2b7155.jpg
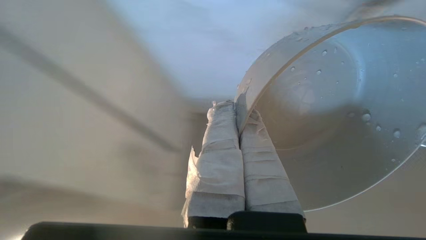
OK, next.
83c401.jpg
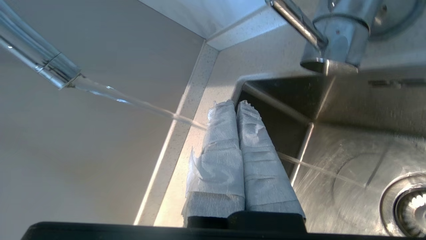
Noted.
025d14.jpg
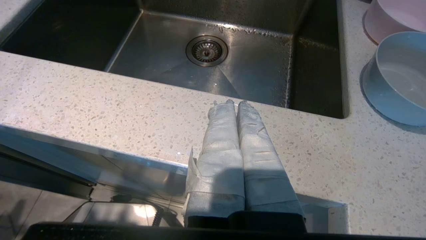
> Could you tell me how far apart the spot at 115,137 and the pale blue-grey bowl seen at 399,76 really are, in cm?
approx. 38.2 centimeters
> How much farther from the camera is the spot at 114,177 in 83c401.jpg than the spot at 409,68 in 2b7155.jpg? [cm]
39.3 centimeters
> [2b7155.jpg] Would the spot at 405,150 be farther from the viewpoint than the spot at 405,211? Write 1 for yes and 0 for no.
0
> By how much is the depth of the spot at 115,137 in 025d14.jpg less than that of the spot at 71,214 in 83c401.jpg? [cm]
25.4 centimeters
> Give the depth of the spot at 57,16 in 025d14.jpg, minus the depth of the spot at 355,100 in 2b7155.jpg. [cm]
23.5 centimeters
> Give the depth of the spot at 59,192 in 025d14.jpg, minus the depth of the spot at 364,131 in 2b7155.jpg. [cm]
60.3 centimeters
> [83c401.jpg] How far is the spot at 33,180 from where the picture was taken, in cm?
approx. 45.8 centimeters
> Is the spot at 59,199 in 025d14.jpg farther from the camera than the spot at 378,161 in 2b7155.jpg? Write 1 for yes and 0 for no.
1
